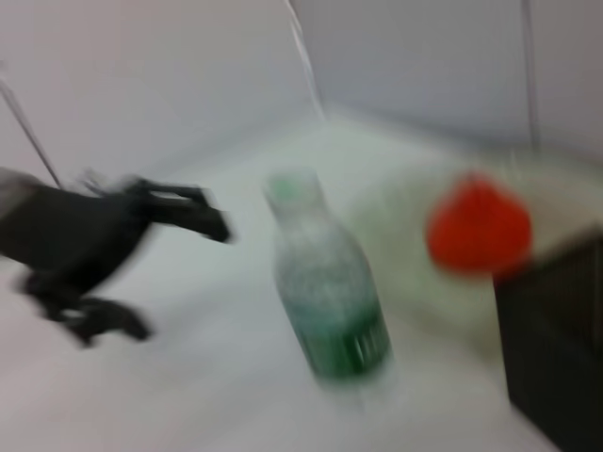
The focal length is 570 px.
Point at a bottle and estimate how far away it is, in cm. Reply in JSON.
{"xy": [325, 286], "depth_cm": 33.8}
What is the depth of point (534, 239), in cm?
48.1
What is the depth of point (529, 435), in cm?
34.1
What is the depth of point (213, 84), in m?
0.824
